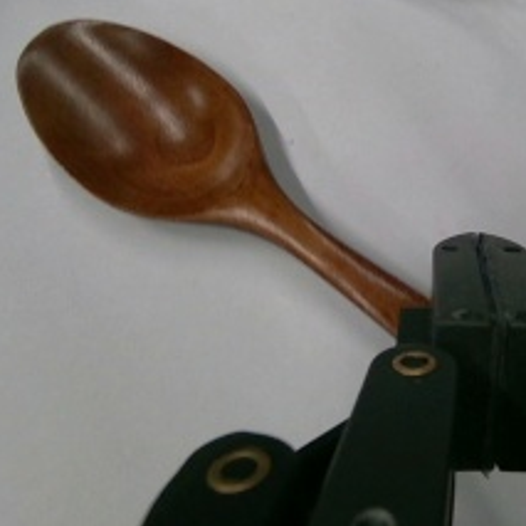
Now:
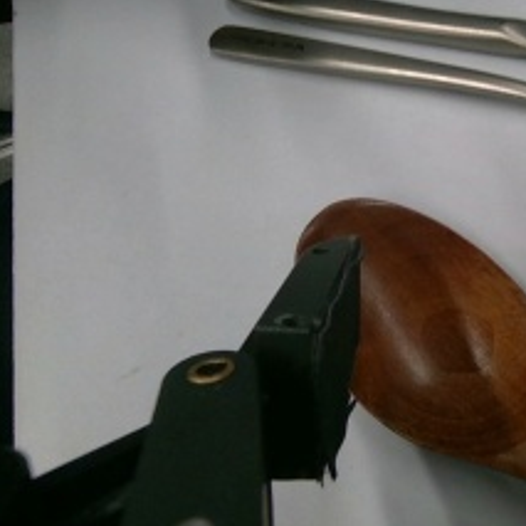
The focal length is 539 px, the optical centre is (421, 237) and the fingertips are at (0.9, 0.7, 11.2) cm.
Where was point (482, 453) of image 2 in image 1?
[193, 211]
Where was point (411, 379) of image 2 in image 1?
[142, 174]
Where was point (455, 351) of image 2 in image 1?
[184, 150]
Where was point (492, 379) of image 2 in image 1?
[212, 164]
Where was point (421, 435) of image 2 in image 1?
[144, 209]
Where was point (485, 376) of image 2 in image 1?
[207, 164]
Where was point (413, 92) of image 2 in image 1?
out of view
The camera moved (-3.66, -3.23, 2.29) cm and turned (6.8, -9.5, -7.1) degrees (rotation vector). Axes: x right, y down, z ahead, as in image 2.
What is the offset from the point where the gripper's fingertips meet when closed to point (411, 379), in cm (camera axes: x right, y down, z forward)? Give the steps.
In image 1: (142, 174)
Lens distortion: small
Without the rotation = (142, 174) rotated by (-6.8, 9.5, 7.1) degrees = (254, 214)
Shift in y = 214 - 379 = -165 px
Pixels from centre = 214 - 237 = -23 px
Depth = (focal length * move down - pixels from centre * move ahead) / shift = (539 * (-3.23) - (-23) * 2.29) / (-165) = (-1740.97 - (-52.67)) / (-165) = -1688.3 / (-165) = 10.2 cm
Right of the camera = (x - centre x) * depth / focal length = (411 - 421) * 10.2 / 539 = -0.2 cm
Down from the camera = (y - centre y) * depth / focal length = (379 - 237) * 10.2 / 539 = 2.7 cm
From the fingertips = (right, down, depth) - fingertips = (-0.2, 2.7, 10.2) - (0.9, 0.7, 11.2) = (-1.1, 2.0, -1.0) cm
Between the fingers? maybe
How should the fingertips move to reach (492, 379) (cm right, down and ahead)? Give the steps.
In image 1: (212, 164)
Lens distortion: small
Without the rotation = (212, 164) rotated by (-6.8, 9.5, 7.1) degrees = (317, 212)
Shift in x = 317 - 492 = -175 px
Pixels from centre = 317 - 421 = -104 px
Depth = (focal length * move right - pixels from centre * move ahead) / shift = (539 * (-3.66) - (-104) * 2.29) / (-175) = (-1972.74 - (-238.16)) / (-175) = -1734.58 / (-175) = 9.9 cm
Right of the camera = (x - centre x) * depth / focal length = (492 - 421) * 9.9 / 539 = 1.3 cm
Down from the camera = (y - centre y) * depth / focal length = (379 - 237) * 9.9 / 539 = 2.6 cm
From the fingertips = (right, down, depth) - fingertips = (1.3, 2.6, 9.9) - (0.9, 0.7, 11.2) = (0.4, 1.9, -1.3) cm
Between the fingers? maybe
